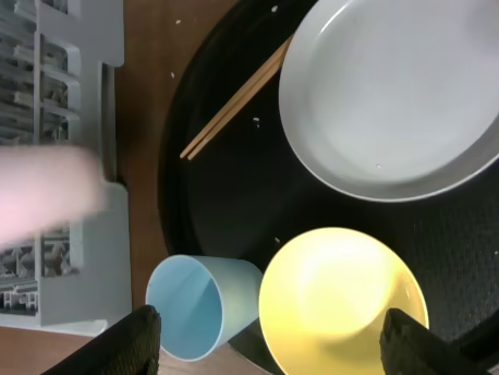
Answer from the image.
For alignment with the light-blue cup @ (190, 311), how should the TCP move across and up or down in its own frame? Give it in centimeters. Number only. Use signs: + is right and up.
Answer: [-6.7, -14.1]
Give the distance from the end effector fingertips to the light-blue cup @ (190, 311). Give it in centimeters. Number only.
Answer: 22.1
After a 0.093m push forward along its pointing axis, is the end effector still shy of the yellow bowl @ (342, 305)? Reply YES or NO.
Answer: YES
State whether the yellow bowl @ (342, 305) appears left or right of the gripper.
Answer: right
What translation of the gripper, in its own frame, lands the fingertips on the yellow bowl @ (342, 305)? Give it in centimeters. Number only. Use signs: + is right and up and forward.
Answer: [5.9, -12.7, 14.9]
